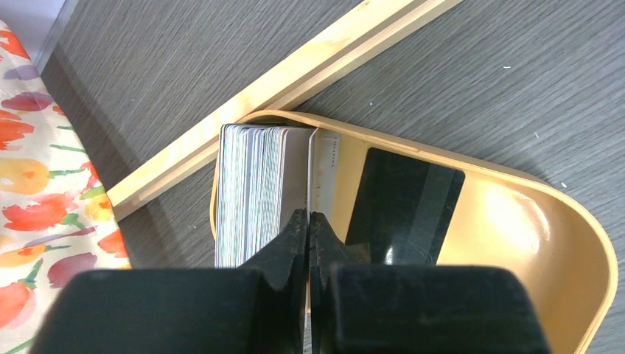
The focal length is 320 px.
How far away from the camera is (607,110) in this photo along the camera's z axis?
0.139 metres

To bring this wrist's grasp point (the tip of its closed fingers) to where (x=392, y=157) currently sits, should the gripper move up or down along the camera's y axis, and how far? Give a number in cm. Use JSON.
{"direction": "up", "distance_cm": 3.0}

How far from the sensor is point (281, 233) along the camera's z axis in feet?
0.361

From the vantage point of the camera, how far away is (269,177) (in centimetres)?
14.5

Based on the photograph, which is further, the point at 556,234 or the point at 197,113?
the point at 197,113

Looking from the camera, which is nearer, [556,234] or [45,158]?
[556,234]

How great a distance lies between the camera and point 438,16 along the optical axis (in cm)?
16.2

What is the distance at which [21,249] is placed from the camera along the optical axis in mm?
196

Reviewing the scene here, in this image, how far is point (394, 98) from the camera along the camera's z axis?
0.178m

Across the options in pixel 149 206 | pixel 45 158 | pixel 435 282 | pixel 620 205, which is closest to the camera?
pixel 435 282

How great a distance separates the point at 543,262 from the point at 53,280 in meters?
0.280

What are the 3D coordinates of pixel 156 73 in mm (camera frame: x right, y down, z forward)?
(-125, -85, 254)

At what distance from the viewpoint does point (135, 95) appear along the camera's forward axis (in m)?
0.269

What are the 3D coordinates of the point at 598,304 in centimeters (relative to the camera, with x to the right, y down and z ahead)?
(11.4, 5.0, 12.6)

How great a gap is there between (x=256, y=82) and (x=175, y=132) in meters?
0.115

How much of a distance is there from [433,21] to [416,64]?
0.022 meters

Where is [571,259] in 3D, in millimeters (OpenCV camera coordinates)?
(118, 36, 143)

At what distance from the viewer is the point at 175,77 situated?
9.70 inches

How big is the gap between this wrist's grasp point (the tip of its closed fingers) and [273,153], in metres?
0.033

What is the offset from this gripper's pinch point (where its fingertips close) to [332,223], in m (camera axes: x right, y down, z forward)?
(0.015, 0.009, 0.047)

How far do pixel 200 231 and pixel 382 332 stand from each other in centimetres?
25.2

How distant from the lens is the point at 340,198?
19.2 centimetres

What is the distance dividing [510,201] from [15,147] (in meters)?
0.316

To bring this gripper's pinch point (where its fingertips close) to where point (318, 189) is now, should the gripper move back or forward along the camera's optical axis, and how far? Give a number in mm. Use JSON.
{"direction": "forward", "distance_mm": 25}

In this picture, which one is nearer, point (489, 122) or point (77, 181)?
point (489, 122)

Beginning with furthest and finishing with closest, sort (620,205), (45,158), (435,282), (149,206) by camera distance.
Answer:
(149,206) > (45,158) > (620,205) > (435,282)
